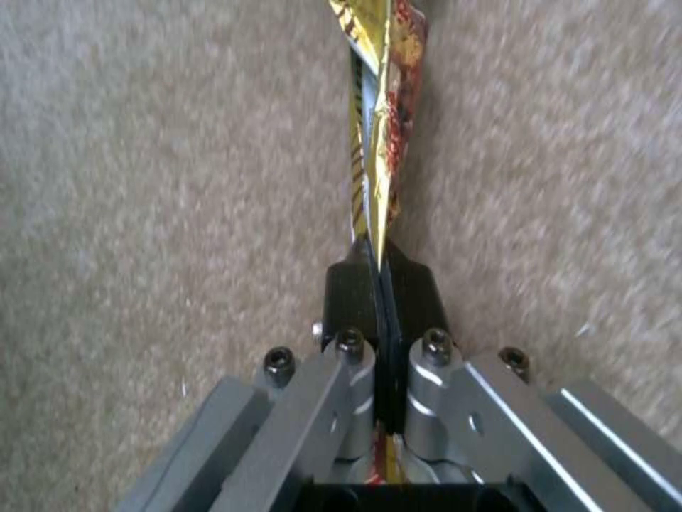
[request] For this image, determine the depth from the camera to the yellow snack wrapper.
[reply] The yellow snack wrapper sits about 4.4 in away.
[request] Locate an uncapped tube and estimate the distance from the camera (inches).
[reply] I'd need a view that shows the uncapped tube, and this one doesn't.
